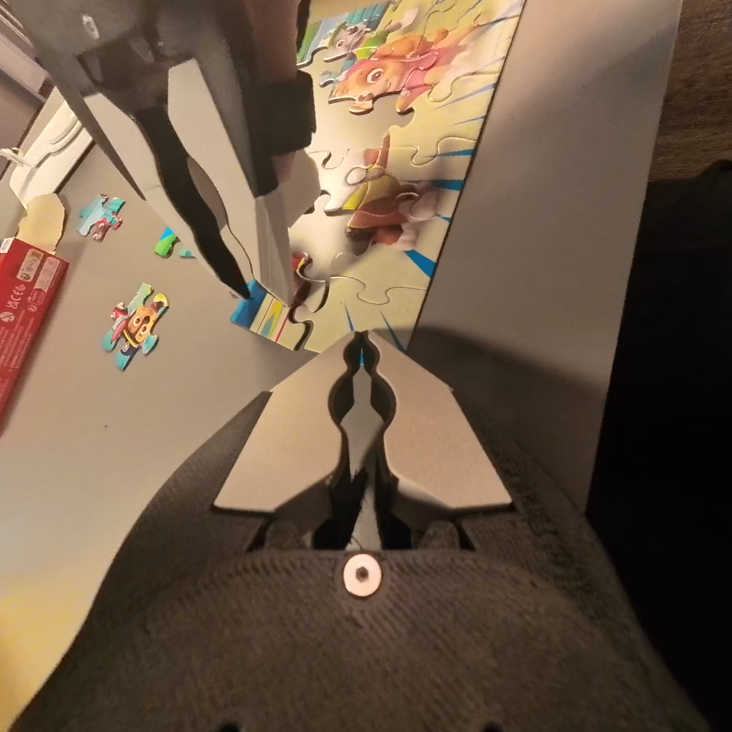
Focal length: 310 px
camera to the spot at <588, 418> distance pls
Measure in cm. 11.5 cm
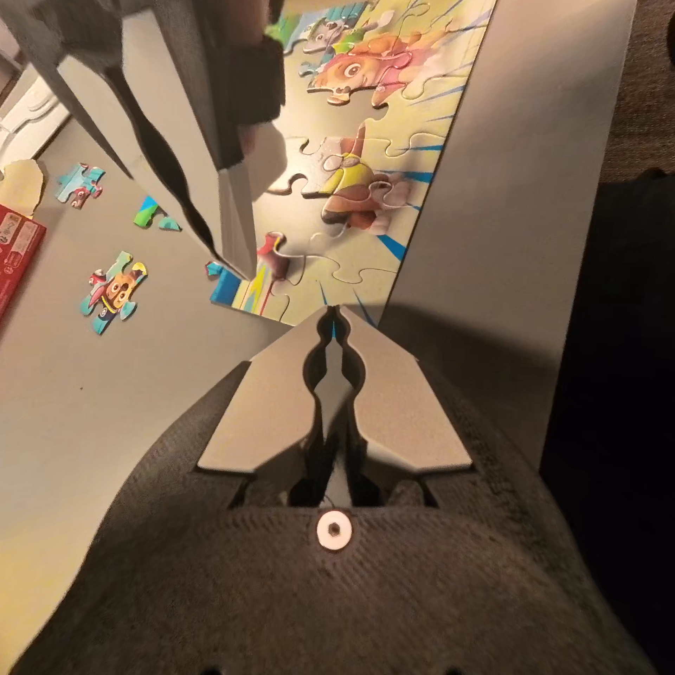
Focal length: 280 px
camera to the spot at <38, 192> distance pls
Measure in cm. 31.0 cm
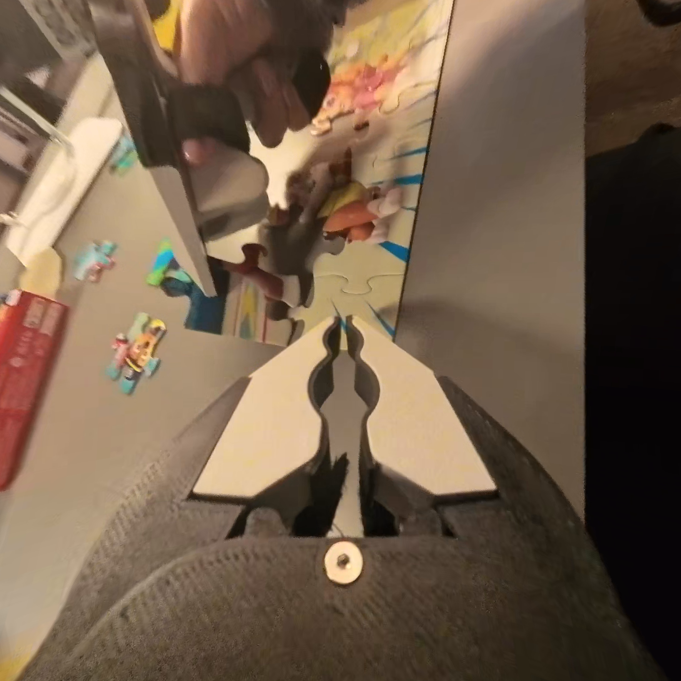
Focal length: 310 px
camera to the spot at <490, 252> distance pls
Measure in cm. 15.1 cm
